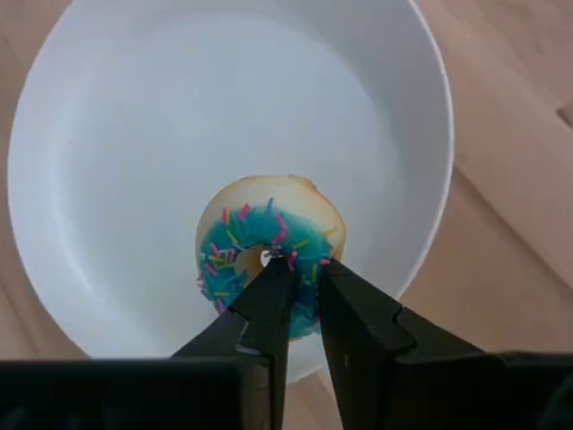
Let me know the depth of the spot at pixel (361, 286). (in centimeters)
Estimated at 8.6cm.
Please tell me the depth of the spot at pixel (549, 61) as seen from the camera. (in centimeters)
Close to 14.7cm.
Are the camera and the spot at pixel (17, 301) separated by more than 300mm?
No
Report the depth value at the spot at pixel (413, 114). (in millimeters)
Roughly 145mm from the viewpoint.
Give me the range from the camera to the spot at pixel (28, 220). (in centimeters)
Close to 18.1cm.
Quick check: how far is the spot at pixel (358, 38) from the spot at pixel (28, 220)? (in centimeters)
Estimated: 17.1cm.
